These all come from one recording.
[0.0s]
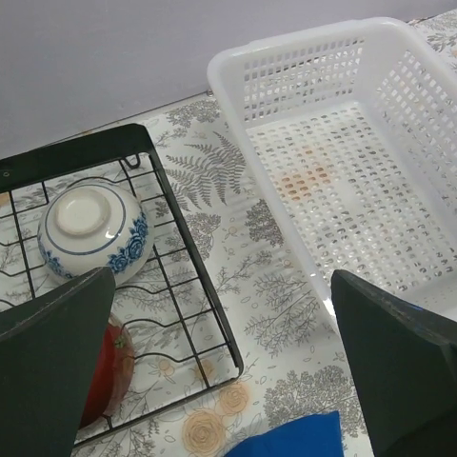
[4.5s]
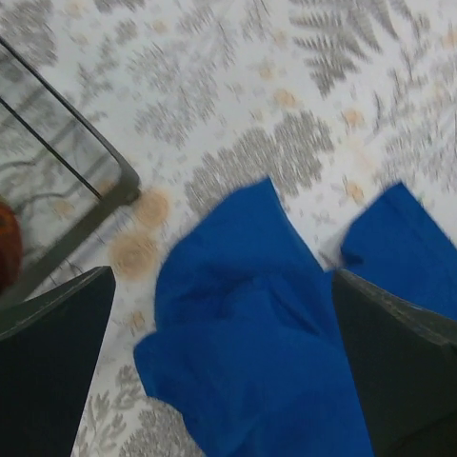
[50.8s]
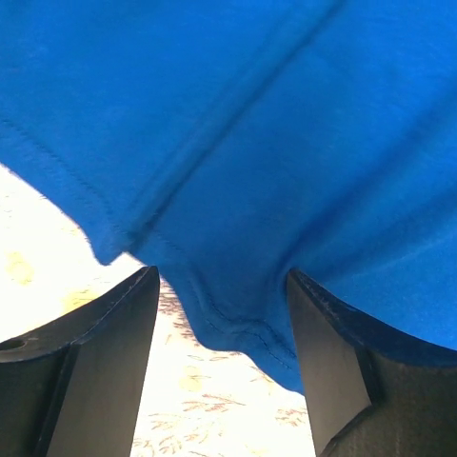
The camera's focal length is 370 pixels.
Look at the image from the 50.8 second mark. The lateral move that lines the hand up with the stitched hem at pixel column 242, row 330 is 0.9 centimetres to the right.
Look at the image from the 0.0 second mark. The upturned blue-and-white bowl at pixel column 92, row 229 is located 22.1 centimetres from the end effector's fingertips.
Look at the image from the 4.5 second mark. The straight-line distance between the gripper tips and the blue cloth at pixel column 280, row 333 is 11.3 centimetres.
